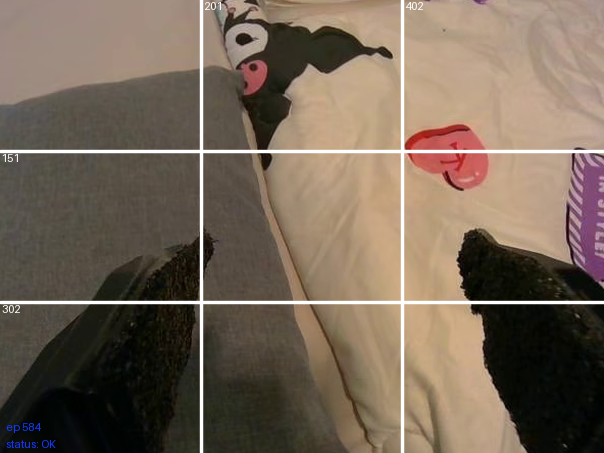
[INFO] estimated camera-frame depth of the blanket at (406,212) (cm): 34
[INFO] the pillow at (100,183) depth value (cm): 26
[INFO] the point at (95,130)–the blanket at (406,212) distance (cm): 24
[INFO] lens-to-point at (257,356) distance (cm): 22
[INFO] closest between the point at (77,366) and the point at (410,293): point at (77,366)
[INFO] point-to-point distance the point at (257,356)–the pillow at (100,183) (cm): 15
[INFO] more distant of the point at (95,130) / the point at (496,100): point at (496,100)
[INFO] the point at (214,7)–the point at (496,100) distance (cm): 36
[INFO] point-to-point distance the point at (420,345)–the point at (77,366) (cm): 26
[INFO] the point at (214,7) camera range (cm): 52
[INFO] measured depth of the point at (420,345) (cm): 29
